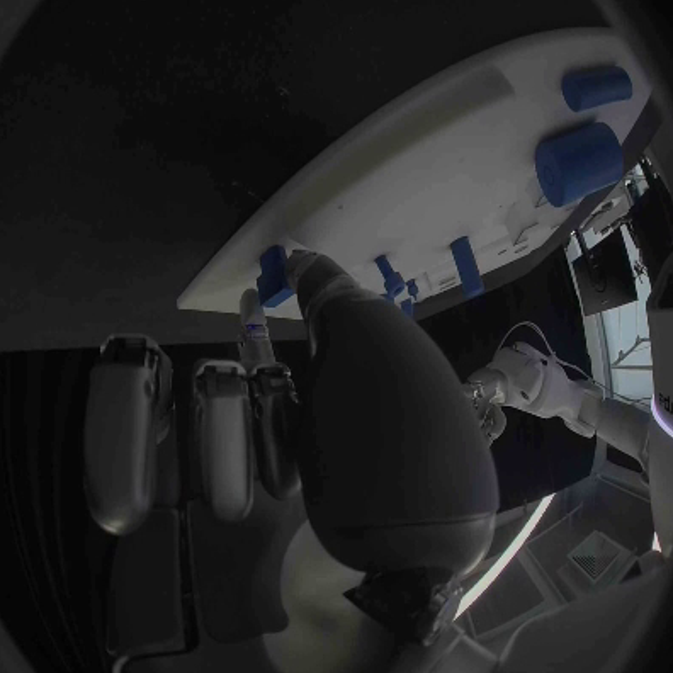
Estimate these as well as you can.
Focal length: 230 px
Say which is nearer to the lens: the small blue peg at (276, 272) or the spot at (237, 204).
the spot at (237, 204)
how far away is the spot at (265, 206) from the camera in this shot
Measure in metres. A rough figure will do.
0.10 metres
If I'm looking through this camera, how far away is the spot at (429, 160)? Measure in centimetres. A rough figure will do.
8 centimetres
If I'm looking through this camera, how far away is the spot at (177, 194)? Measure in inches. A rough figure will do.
3 inches
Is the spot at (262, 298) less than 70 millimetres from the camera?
no
